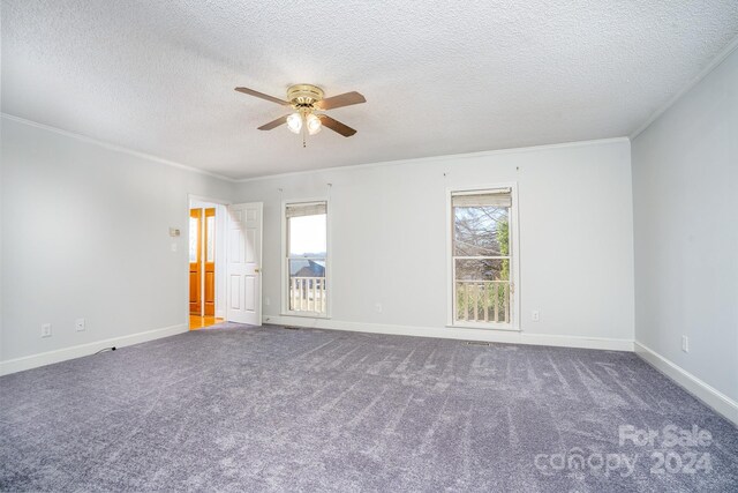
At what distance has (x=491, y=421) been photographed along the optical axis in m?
2.25

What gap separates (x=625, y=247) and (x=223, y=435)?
4546mm

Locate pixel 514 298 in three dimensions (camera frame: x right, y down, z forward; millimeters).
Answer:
(1905, 678, 4285)

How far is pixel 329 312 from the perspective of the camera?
5234mm

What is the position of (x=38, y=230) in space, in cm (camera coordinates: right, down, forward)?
(-350, -17, 347)

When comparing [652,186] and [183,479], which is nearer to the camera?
[183,479]

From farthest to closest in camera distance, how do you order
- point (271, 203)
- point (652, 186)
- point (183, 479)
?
point (271, 203) → point (652, 186) → point (183, 479)

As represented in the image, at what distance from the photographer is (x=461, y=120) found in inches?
135

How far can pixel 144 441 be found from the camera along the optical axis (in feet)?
6.63

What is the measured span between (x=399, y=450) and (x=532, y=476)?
70 centimetres

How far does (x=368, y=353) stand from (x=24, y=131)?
4.33 metres

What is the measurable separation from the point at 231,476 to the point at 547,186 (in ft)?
14.4

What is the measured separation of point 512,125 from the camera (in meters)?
3.55

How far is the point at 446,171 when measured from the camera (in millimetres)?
4676

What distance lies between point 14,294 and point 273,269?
3.06 meters

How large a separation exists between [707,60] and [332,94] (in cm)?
278

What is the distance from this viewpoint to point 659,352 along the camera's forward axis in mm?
3260

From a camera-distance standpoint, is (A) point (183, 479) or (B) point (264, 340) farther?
(B) point (264, 340)

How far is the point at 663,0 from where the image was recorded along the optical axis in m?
1.80

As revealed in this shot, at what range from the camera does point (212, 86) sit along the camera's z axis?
8.87ft

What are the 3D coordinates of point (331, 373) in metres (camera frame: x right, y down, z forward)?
(-0.37, 1.24, 3.21)

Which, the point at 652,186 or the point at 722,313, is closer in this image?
the point at 722,313

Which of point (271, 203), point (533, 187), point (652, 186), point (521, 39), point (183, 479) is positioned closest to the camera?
point (183, 479)
